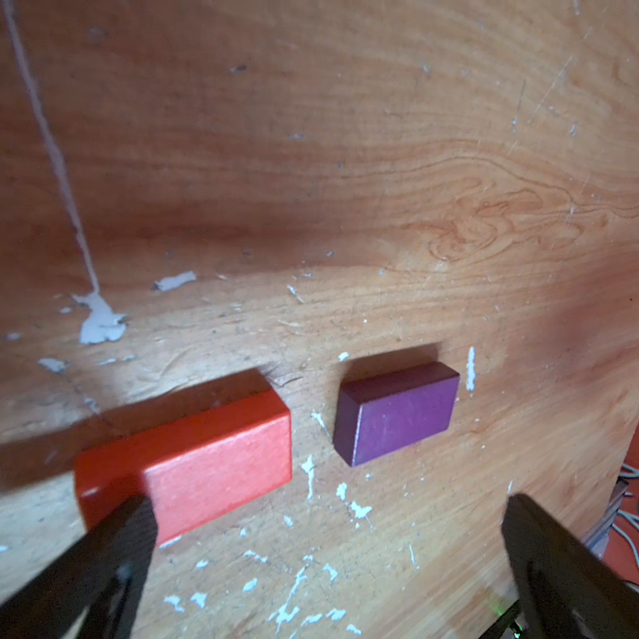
In a mirror-image copy of this picture, where would the purple block at (397, 415) be relative to the orange-red block at (196, 470): right or left? Return JSON.
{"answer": "left"}
Suppose the robot wants the orange-red block at (196, 470) to leave its view as fast as possible. Should it rotate the camera right or left? Return JSON.
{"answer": "right"}
In a depth visualization where nearer surfaces are drawn brighter, which would appear darker, the orange-red block at (196, 470) or the purple block at (397, 415)? Return JSON.
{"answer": "the purple block"}
Does the purple block at (397, 415) fail to be nearer the camera than the orange-red block at (196, 470)? Return JSON.
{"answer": "yes"}
